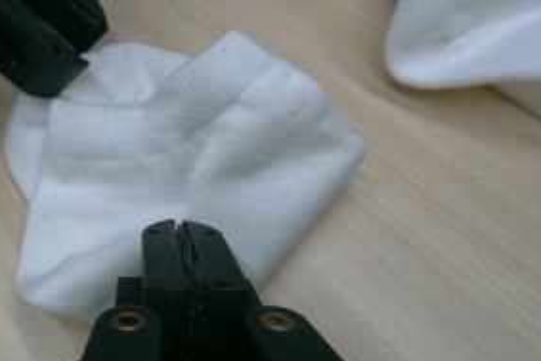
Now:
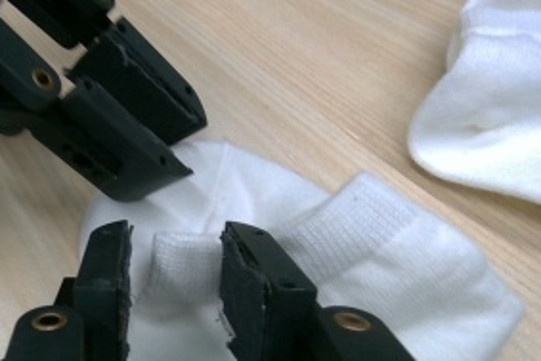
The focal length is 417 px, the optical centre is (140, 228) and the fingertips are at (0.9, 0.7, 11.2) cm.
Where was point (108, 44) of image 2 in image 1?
out of view
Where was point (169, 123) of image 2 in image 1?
[74, 29]
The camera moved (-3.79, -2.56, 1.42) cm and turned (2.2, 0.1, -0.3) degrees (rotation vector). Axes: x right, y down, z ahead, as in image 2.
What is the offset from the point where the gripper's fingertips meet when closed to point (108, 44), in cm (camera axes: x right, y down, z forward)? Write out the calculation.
In image 1: out of view, so can't triangulate
Estimated depth ~ 11.6 cm
Right of the camera = (x - centre x) * depth / focal length = (108 - 140) * 11.6 / 417 = -0.9 cm
Down from the camera = (y - centre y) * depth / focal length = (44 - 228) * 11.6 / 417 = -5.1 cm
Offset = (right, down, depth) - fingertips = (-0.9, -5.1, 11.6) - (0.9, 0.7, 11.2) = (-1.8, -5.8, 0.4) cm
Would closing now pinch that exact spot? no
